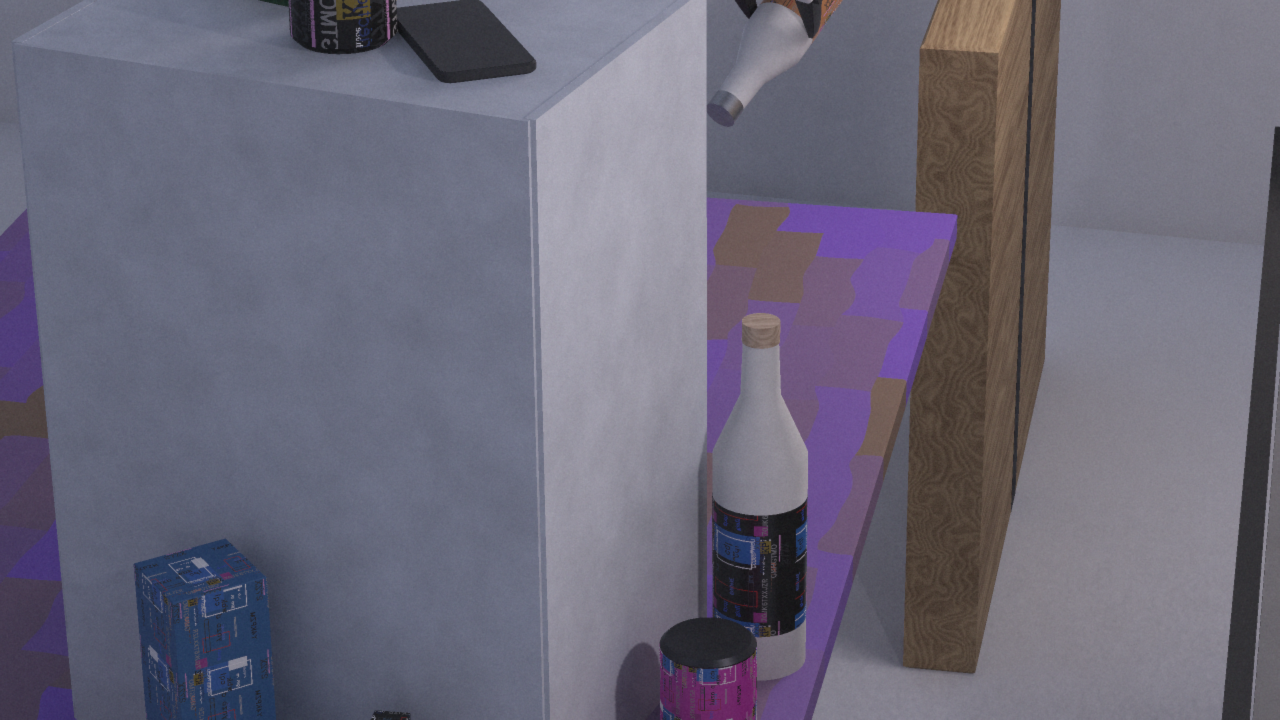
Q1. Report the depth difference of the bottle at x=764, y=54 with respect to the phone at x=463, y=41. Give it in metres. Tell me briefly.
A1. About 0.67m.

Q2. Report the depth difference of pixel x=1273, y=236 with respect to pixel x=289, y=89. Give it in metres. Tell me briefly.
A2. About 0.89m.

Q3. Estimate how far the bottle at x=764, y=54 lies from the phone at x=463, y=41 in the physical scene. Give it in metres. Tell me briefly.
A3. Around 0.71m, point to point.

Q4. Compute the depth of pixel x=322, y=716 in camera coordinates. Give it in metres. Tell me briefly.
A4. Estimated at 2.57m.

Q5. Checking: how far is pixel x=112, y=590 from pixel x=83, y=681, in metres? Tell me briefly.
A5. ~0.10m

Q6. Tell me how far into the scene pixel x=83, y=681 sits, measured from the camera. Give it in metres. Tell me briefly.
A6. Roughly 2.65m.

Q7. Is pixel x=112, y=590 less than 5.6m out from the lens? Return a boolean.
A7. True

